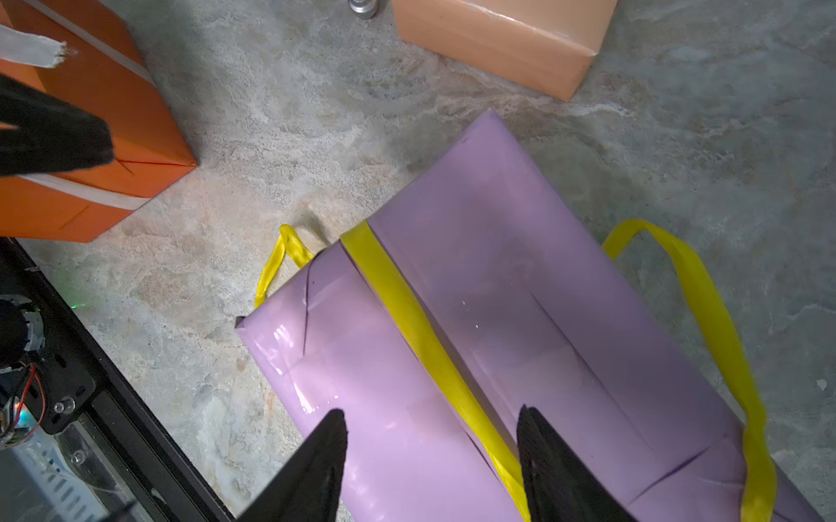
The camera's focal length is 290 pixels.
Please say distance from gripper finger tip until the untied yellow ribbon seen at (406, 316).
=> 2 inches.
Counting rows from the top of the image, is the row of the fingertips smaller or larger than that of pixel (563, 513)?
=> Smaller.
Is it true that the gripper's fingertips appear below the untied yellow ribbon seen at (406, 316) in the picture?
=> Yes.
